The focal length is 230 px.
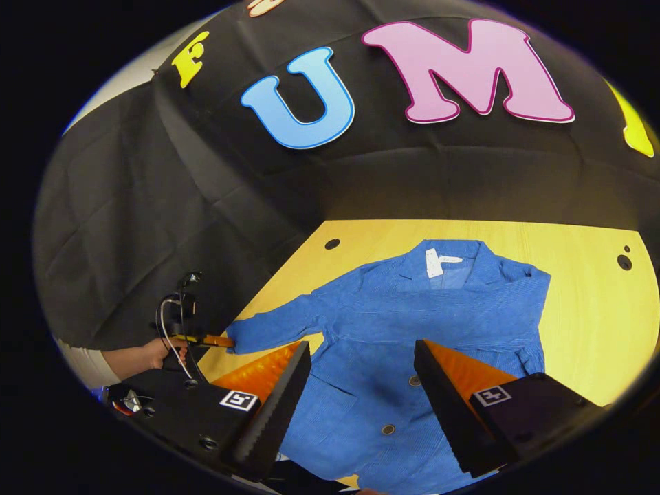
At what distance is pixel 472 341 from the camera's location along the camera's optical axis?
0.26 meters

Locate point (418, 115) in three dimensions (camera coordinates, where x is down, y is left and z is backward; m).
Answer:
(-0.313, -0.172, -0.354)

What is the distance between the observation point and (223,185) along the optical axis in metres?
0.83

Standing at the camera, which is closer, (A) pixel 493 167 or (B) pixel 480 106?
(B) pixel 480 106

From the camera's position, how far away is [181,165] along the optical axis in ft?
2.33

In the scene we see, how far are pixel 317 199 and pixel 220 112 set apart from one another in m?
0.51

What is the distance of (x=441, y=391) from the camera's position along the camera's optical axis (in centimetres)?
7.5

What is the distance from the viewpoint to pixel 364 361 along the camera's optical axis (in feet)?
1.09

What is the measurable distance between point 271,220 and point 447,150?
0.78m

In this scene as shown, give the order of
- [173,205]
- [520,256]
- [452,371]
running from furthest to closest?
[173,205], [520,256], [452,371]

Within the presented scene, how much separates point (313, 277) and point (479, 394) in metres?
0.58

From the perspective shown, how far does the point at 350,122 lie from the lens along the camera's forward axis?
0.45 m

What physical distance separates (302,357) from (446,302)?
0.34 meters

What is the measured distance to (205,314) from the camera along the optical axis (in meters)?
0.90

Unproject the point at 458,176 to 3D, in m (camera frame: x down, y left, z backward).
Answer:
(-0.193, -0.293, -0.428)

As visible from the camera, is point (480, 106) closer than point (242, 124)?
Yes

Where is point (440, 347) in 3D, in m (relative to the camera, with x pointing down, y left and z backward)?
(0.072, -0.068, -0.113)

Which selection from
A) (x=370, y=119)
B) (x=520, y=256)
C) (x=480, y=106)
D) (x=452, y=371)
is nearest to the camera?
(x=452, y=371)

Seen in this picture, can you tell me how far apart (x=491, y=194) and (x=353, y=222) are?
1.569 ft

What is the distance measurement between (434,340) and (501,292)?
0.533ft

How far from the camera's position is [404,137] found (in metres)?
0.42

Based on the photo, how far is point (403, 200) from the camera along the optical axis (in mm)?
588

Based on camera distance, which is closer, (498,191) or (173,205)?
(498,191)
